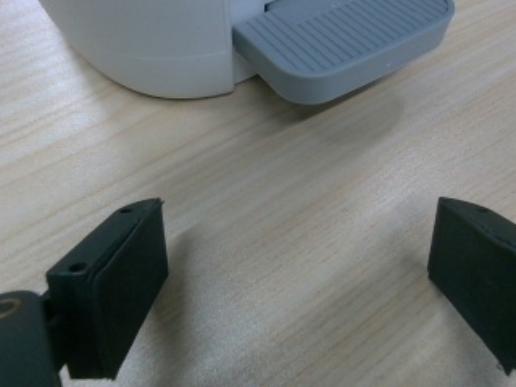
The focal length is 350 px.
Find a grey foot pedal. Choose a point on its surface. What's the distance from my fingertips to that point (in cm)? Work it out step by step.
Where the fingertips would meet: at (300, 216), depth: about 11.4 cm
Grey foot pedal: at (320, 45), depth: about 10.8 cm
Ahead = object depth - fingertip depth = 10.8 - 11.4 = -0.6 cm
Right of the fingertips: about 0.6 cm
Down from the fingertips: about -5.3 cm
Total distance = sqrt(ahead^2 + right^2 + down^2) = sqrt((-0.6)^2 + 0.6^2 + (-5.3)^2) = 5.4 cm
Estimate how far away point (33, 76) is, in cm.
14.5
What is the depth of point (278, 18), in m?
0.115
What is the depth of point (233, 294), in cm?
10.3
